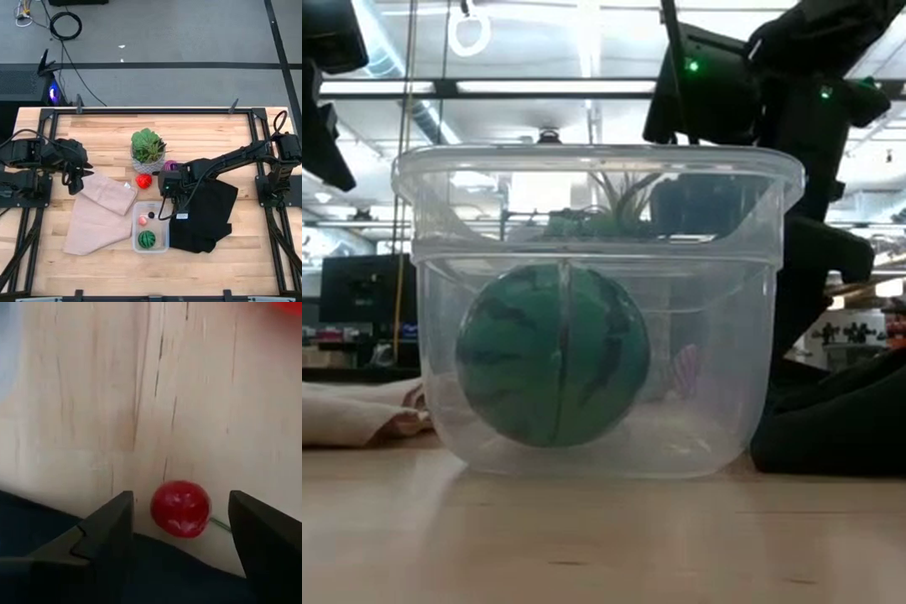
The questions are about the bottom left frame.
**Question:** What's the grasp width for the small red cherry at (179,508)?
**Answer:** 2.4 cm

